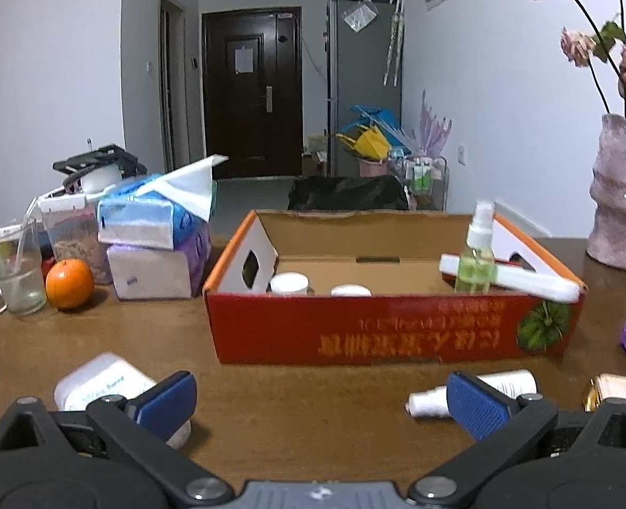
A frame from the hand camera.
Prompt: Do you think the point at (335, 388) or the point at (253, 429) is closer to the camera?
Response: The point at (253, 429).

Prompt: What's the distance to the point at (24, 249) from the camera position? A rough figure will do.
Response: 387 mm.

Prompt: Can you tell how far the point at (316, 407) is from the camera? A rough figure will do.
Response: 270 mm.

Prompt: For this image, is the camera closer to the point at (350, 149) or not, when compared with the point at (163, 458)? True or false?
Response: False.

Prompt: I need the actual distance from the point at (350, 149) to the point at (253, 429), not the on-screen one. A rough figure will do.
Response: 2737 mm.

Prompt: Can you tell how far the point at (292, 74) is from the camera? A rough figure will do.
Response: 4274 mm.

